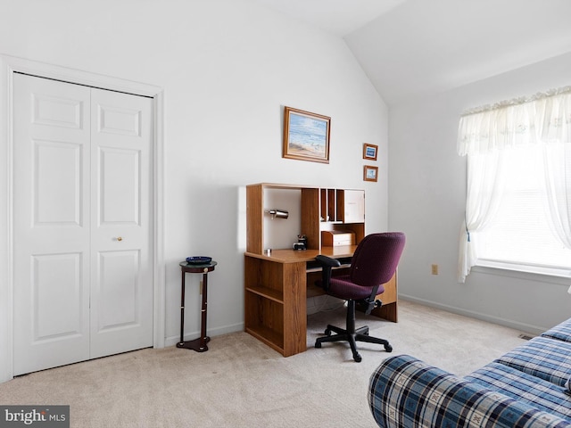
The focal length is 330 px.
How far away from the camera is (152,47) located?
2.71 m

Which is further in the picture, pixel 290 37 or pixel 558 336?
pixel 290 37

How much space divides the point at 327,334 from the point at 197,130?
2172 millimetres

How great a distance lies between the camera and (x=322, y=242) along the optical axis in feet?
11.8

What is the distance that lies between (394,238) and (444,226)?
1.65 meters

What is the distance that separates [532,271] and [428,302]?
1.17 metres

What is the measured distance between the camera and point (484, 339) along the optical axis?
2.96 meters

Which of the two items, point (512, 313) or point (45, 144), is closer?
point (45, 144)

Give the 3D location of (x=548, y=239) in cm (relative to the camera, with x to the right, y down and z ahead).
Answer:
(246, 24, 311)

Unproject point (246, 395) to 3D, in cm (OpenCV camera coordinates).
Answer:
(-24, 111, 203)

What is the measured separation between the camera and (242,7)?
3.16 metres

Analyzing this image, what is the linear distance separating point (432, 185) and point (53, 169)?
3.79 meters

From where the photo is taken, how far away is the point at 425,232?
4086 millimetres

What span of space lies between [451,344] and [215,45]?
336 centimetres

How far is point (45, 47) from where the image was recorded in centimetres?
231

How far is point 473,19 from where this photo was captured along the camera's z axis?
10.2 feet

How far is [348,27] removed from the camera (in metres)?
3.78

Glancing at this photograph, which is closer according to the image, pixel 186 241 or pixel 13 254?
pixel 13 254

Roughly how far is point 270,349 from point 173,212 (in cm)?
140

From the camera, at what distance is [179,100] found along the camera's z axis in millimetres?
2844

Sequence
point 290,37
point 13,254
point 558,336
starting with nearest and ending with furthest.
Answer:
point 558,336 < point 13,254 < point 290,37

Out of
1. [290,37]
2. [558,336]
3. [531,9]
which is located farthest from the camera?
[290,37]

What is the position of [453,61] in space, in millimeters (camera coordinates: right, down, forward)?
(1792, -1630, 3535)
